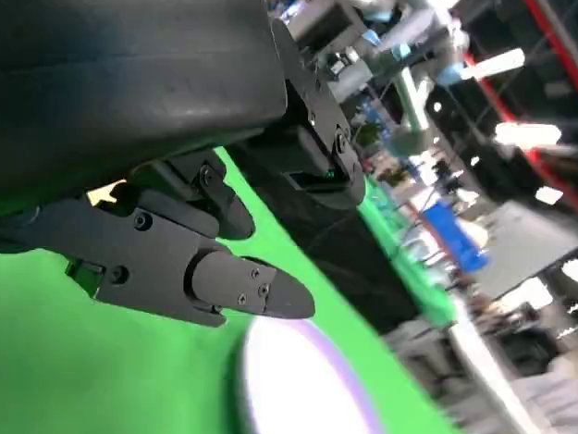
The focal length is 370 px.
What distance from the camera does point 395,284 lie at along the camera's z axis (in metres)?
1.033

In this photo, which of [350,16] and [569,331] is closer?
[569,331]

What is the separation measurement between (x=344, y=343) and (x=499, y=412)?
91.9 cm

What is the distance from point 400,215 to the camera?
1.376m

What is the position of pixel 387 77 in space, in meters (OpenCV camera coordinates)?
(0.236, -0.337, 0.870)

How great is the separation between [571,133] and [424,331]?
5643 millimetres

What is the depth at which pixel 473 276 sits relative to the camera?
1421 mm

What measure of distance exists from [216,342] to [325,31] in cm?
665.7

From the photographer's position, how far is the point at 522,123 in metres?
5.657

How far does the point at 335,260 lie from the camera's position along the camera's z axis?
1040mm

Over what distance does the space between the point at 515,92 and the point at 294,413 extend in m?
6.620

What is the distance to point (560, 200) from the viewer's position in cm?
572.7

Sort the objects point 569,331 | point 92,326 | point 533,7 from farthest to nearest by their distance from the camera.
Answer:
point 569,331
point 533,7
point 92,326

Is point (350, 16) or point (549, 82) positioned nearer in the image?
point (549, 82)

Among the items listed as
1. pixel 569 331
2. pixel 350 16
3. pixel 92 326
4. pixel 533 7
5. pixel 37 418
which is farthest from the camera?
pixel 350 16

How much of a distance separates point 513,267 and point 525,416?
1.629ft

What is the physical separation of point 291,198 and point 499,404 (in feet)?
2.894

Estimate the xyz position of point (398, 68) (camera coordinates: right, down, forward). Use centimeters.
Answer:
(26.0, -35.7, 86.2)

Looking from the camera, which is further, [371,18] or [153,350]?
[371,18]

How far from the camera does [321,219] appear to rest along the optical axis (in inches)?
39.80

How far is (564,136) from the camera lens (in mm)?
5200

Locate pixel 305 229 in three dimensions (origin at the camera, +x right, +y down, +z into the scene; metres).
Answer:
(0.047, 0.034, 1.026)

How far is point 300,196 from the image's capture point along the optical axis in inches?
39.40
